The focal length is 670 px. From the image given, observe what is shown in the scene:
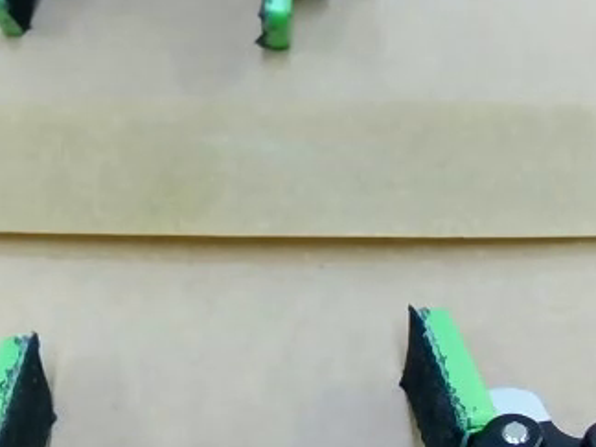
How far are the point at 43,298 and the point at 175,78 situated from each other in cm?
8.2

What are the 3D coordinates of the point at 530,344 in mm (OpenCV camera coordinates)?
(57, 30, 156)

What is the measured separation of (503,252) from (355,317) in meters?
0.045

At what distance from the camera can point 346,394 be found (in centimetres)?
15.3

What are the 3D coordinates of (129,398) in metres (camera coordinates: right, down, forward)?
(-0.038, 0.041, 0.149)

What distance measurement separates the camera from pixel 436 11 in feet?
0.744

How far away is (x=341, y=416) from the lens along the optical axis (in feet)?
0.490

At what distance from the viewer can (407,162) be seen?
0.190 metres

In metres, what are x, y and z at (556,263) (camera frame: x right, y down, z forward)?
(0.070, 0.011, 0.173)

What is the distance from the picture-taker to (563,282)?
16.9 centimetres

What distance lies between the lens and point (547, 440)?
101 mm

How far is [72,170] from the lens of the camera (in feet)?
0.597

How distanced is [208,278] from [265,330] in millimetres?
20

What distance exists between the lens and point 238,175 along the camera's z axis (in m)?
0.184

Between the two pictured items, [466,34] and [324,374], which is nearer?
[324,374]

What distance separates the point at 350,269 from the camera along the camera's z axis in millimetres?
172

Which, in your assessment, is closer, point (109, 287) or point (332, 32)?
point (109, 287)

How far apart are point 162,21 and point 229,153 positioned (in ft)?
0.204

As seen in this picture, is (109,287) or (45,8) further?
(45,8)

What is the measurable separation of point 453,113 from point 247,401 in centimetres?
10.8
